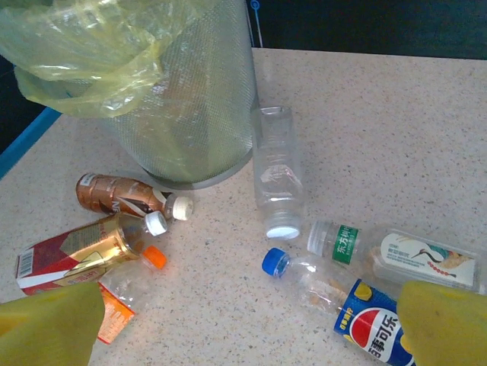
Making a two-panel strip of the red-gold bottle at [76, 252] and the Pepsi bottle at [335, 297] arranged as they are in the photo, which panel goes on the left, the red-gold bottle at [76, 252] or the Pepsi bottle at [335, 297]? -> The red-gold bottle
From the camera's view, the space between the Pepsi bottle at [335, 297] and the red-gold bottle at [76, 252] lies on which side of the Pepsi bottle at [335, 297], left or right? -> Left
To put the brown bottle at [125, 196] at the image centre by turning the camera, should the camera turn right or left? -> Left
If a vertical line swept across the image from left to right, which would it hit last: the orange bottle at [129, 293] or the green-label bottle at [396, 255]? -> The green-label bottle
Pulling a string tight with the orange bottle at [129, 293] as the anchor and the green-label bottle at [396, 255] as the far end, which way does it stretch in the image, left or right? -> Right
